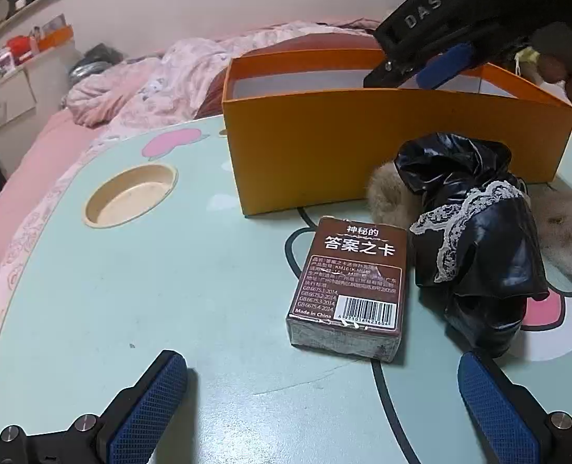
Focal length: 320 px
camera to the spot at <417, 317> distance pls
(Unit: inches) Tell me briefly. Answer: The distance between the lens and the spot at <417, 317> is 4.8 inches.
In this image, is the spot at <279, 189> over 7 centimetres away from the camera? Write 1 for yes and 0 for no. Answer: 1
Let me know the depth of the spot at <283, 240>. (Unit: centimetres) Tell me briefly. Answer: The spot at <283, 240> lies at roughly 16.4 centimetres from the camera.
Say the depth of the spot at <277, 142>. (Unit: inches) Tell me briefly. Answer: The spot at <277, 142> has a depth from the camera of 6.1 inches.
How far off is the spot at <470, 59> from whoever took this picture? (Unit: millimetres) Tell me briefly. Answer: In this image, the depth of the spot at <470, 59> is roughly 163 millimetres.
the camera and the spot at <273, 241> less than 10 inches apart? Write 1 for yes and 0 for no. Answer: 1
